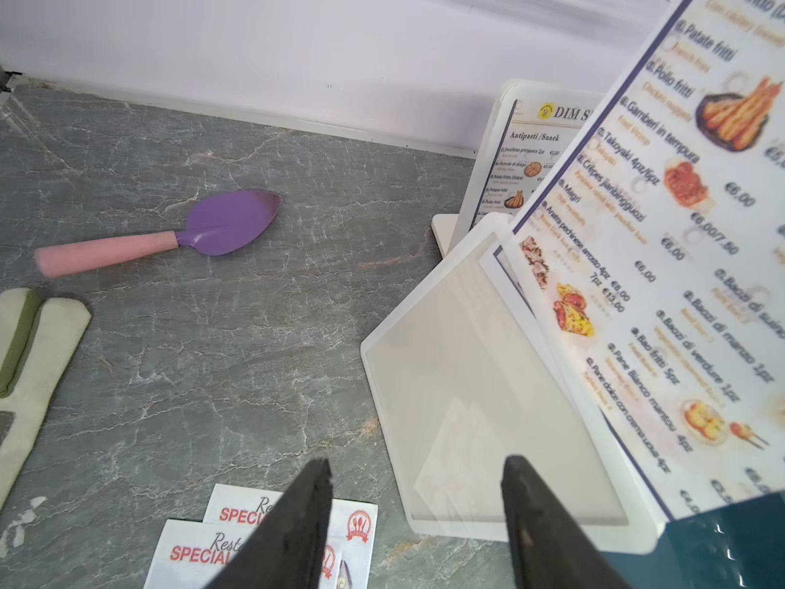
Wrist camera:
the purple trowel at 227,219 distance to camera: 14.7 inches.
fingertip centering move for the DIM SUM page at 695,231: 4.6 inches to the right and 1.9 inches up.
L/R of the purple trowel w.r.t. gripper: Left.
the DIM SUM page at 695,231 z-depth: 5.3 inches.
